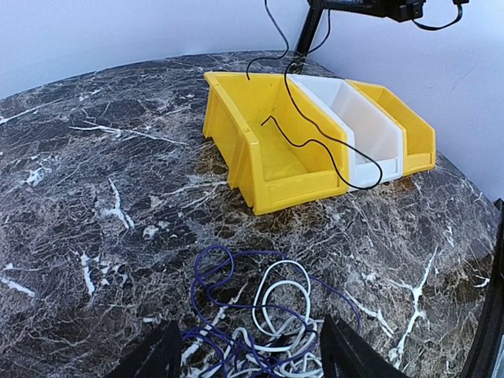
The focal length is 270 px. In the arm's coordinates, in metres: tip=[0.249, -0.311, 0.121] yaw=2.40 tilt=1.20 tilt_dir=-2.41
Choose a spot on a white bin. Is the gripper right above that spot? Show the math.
White bin: at (372, 131)
Going straight down, the gripper lands at: (216, 366)
Error right in the image: about 0.204 m
Error up in the image: about 0.288 m
Image right, in the arm's axes = (cos(yaw), sin(yaw)) = (cos(2.40), sin(2.40)) = (-0.737, 0.675)
Image up, in the arm's axes = (-sin(yaw), cos(yaw)) = (-0.675, -0.737)
Move = error right * image right + error up * image up = 0.204 * (-0.737, 0.675) + 0.288 * (-0.675, -0.737) = (-0.345, -0.075) m
New position = tip + move = (0.249, -0.311) + (-0.345, -0.075) = (-0.096, -0.386) m
Length of the move = sqrt((-0.345)^2 + (-0.075)^2) = 0.353 m
Lined up (within 0.02 m)? 0.353 >= 0.02, so no
